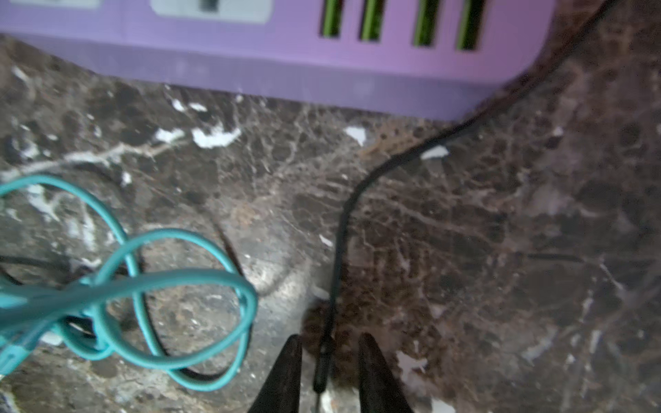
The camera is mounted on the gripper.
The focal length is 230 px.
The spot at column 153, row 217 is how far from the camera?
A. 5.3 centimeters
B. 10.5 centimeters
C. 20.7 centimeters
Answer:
B. 10.5 centimeters
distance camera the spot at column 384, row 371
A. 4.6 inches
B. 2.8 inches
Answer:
B. 2.8 inches
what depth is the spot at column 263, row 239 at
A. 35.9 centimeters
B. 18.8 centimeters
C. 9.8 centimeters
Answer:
C. 9.8 centimeters
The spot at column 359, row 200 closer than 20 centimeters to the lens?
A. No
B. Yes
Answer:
B. Yes
